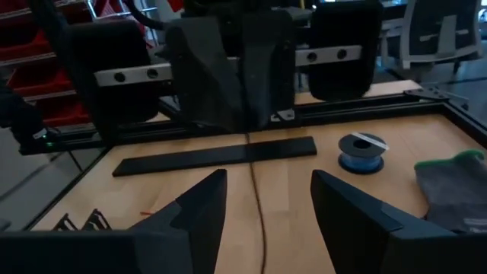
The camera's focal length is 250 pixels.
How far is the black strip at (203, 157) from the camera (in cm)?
50.1
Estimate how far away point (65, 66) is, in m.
0.499
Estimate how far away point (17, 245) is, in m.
0.035
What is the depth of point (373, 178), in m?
0.366
